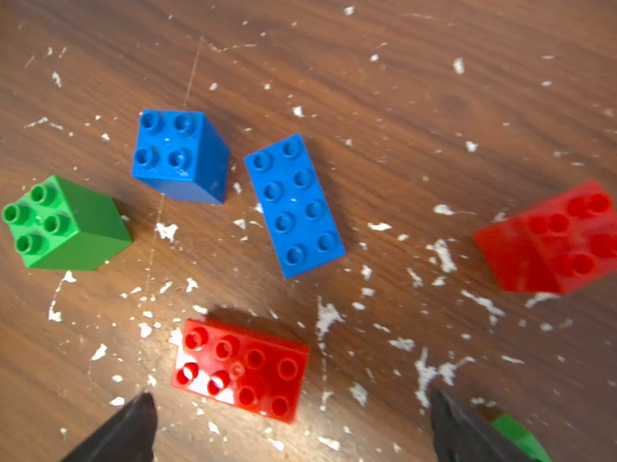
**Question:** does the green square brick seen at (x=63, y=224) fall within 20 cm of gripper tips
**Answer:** yes

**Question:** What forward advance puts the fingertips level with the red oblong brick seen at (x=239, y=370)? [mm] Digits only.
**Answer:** 37

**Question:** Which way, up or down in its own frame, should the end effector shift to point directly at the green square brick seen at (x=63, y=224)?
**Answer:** up

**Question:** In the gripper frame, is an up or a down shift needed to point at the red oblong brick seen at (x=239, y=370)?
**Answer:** down

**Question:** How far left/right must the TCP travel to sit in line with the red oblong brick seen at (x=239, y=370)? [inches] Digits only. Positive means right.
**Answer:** -0.9

